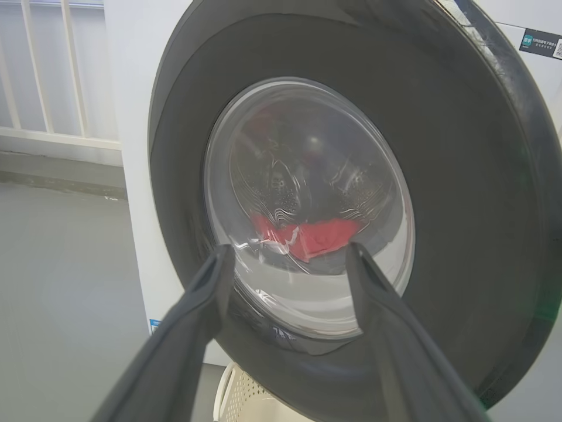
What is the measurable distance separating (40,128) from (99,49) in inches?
17.45

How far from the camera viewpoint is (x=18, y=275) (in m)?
0.827

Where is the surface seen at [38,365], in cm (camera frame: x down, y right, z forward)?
(33.3, -52.2, 60.5)

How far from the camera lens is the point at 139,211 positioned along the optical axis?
46.5 cm

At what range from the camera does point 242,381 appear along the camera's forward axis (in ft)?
1.725

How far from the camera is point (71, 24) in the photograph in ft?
3.029

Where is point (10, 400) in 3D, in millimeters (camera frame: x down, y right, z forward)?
(365, -523, 532)

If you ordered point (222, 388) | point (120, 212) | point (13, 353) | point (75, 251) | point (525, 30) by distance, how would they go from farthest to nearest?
point (120, 212) → point (75, 251) → point (13, 353) → point (222, 388) → point (525, 30)

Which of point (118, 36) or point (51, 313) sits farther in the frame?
point (51, 313)

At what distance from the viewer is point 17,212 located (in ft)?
3.707

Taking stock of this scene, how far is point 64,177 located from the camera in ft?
3.941

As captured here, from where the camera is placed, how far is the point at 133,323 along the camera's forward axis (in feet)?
2.386

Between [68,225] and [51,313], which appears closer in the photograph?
[51,313]

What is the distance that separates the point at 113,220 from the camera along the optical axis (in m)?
1.138

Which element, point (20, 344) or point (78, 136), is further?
point (78, 136)

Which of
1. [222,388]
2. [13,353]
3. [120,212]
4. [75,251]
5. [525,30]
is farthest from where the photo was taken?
[120,212]

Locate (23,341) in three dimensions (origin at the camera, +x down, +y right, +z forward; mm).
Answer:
(300, -590, 644)

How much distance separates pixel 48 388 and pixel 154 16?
71.3cm

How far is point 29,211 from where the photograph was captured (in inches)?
44.78

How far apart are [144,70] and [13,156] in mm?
1373

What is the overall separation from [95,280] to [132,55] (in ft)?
2.369

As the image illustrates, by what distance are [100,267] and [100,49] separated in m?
0.744

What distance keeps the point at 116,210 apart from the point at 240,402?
0.976 m
